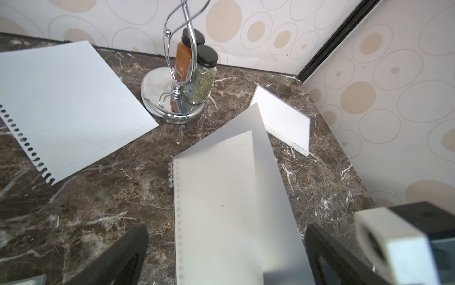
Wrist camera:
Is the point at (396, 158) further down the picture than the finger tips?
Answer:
No.
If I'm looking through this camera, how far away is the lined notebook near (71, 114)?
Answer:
About 27.6 cm.
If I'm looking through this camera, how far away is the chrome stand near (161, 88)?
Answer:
About 35.1 cm.
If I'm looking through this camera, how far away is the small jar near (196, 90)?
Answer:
About 32.3 cm.
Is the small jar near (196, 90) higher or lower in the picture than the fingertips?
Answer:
Higher.
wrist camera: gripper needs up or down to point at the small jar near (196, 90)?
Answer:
Up.
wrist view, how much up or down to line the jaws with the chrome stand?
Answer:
2.9 cm up.
